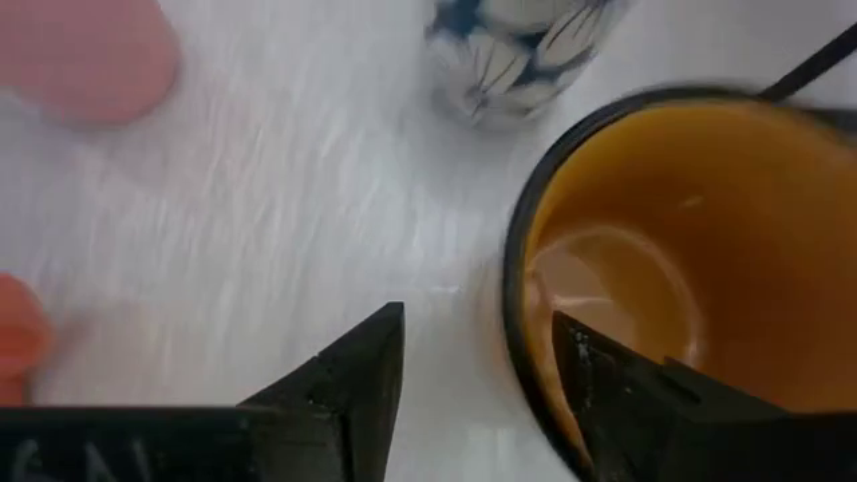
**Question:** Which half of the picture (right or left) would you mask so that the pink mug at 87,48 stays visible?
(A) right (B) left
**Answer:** A

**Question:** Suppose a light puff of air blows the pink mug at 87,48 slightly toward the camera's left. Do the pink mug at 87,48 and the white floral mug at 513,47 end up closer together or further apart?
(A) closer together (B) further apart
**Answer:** B

